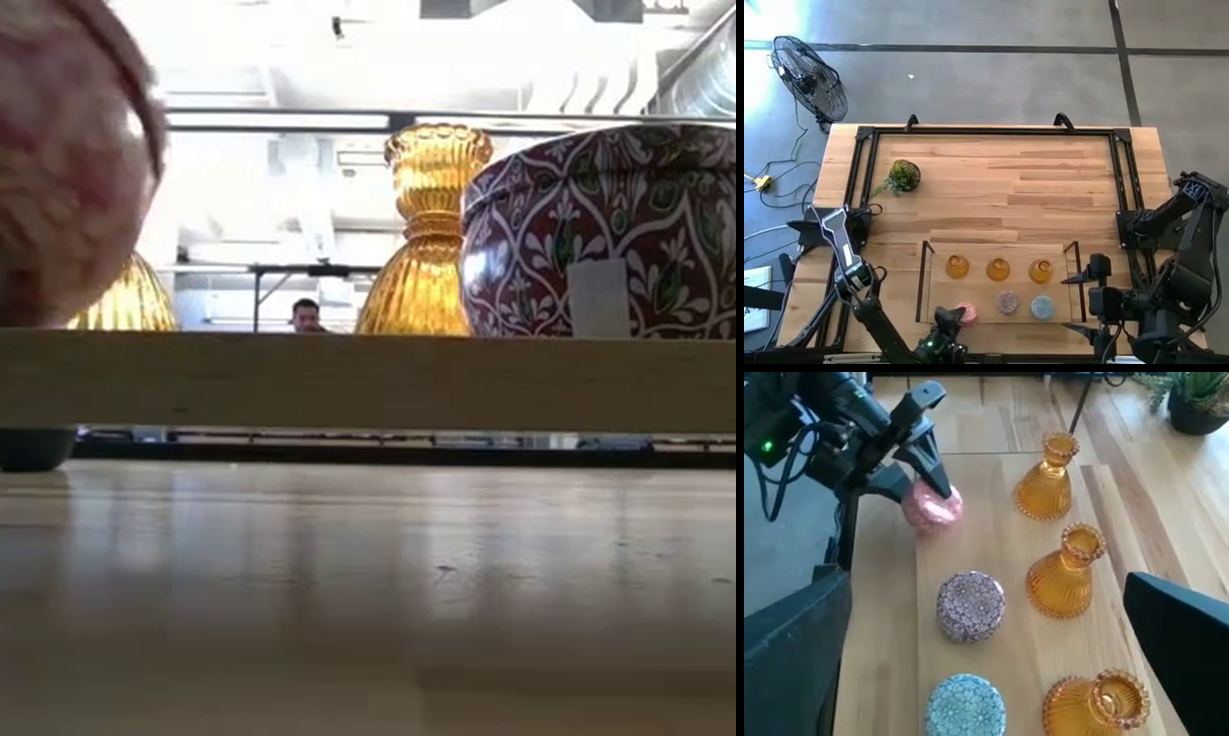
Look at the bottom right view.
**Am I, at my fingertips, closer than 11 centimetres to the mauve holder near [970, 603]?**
no

